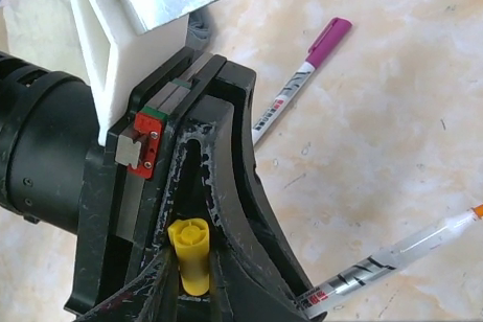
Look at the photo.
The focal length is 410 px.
Would a straight-line move of 14 cm from the gripper's fingertips be too short to reach the magenta-capped pen at x=337, y=27?
(A) No
(B) Yes
(B) Yes
If the magenta-capped pen at x=337, y=27 stays put, which way does the yellow cap at x=188, y=235 go to reach it, right or left?
(A) right
(B) left
(A) right
Given that the yellow cap at x=188, y=235 won't move, must the orange-tipped pen at x=481, y=210 go left or right to reach it?
(A) right
(B) left
(B) left
Is the yellow cap at x=188, y=235 supposed to come closer to the camera or go farther from the camera to get to the magenta-capped pen at x=337, y=27?
(A) closer
(B) farther
(B) farther
